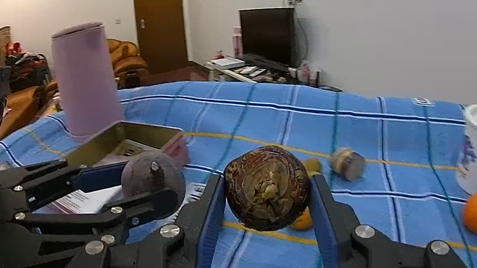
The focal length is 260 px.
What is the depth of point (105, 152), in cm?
37.1
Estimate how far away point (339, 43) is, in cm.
158.2
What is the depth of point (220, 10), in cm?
296.9
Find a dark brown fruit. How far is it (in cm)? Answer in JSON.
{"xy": [268, 187], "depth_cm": 10.4}
